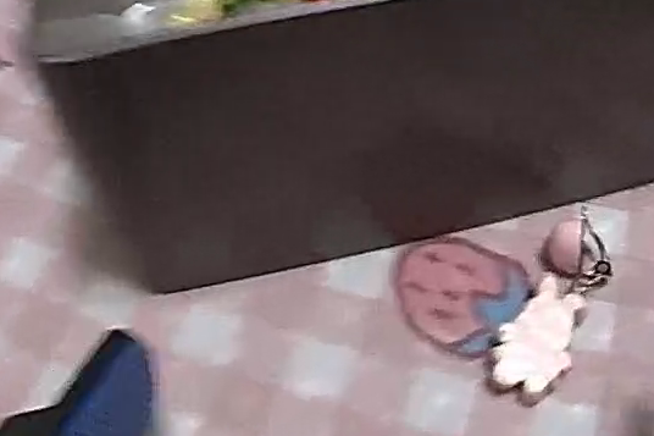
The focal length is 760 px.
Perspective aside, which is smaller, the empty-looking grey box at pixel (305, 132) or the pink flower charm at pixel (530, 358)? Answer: the pink flower charm
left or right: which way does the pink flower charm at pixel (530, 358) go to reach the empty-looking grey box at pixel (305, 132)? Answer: left
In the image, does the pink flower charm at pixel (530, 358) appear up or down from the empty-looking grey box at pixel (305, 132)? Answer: down
